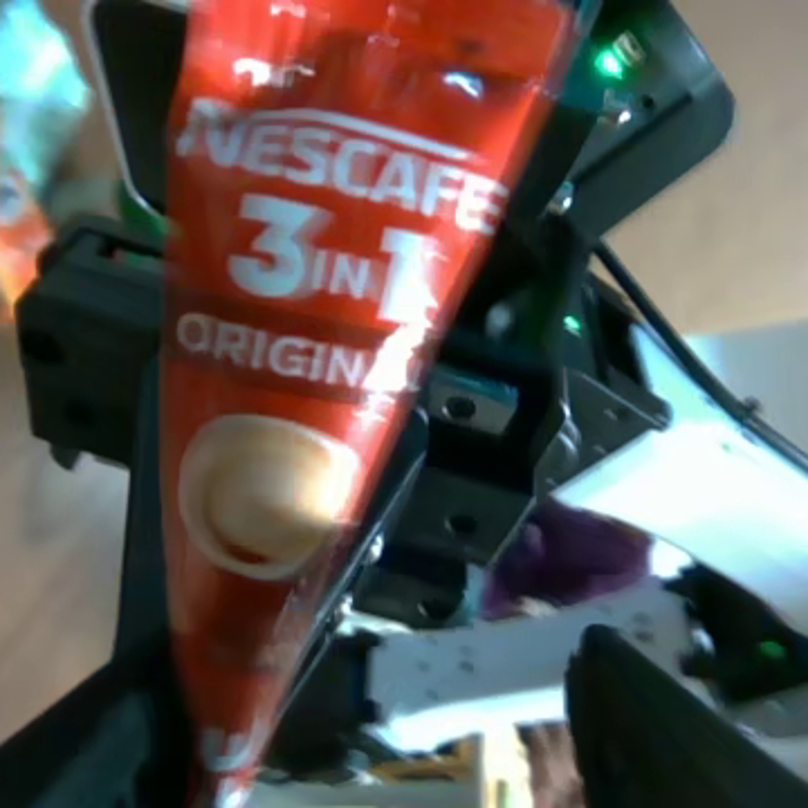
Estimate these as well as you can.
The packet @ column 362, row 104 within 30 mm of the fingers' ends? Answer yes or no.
no
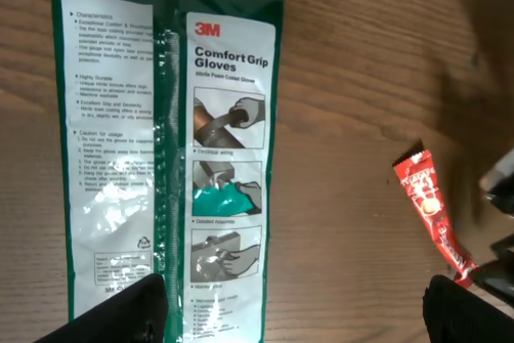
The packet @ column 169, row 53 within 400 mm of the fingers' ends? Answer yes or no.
yes
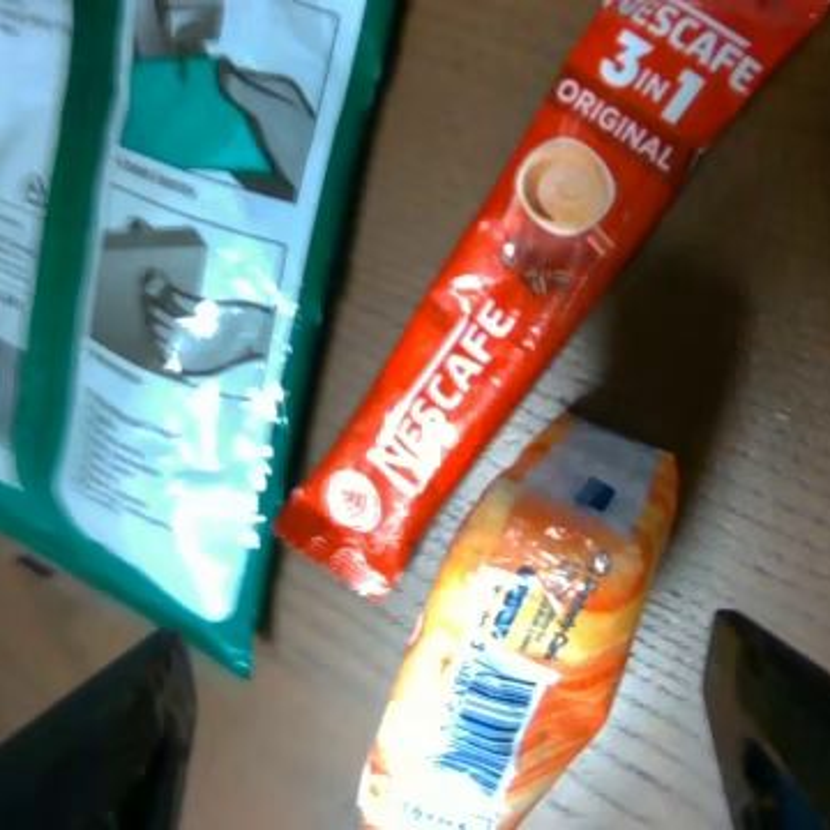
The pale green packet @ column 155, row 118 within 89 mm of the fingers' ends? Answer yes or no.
no
